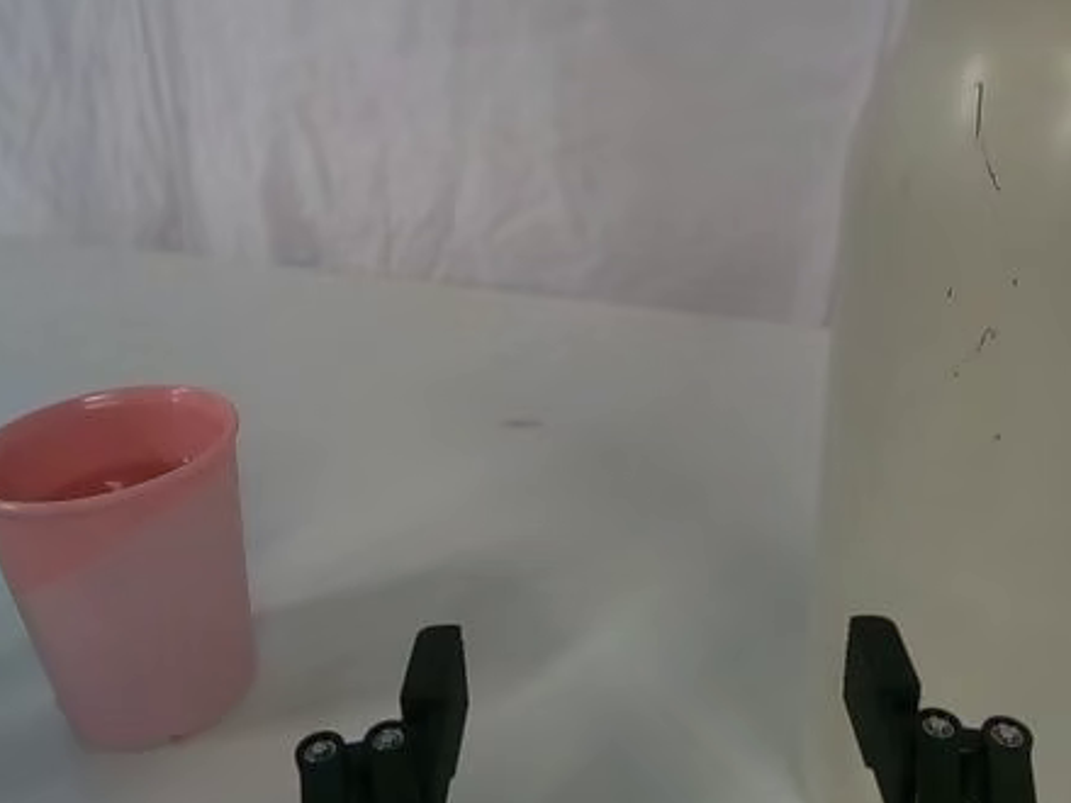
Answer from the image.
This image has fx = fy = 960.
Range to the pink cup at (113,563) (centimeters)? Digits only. 23.3
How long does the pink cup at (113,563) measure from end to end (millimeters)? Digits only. 101
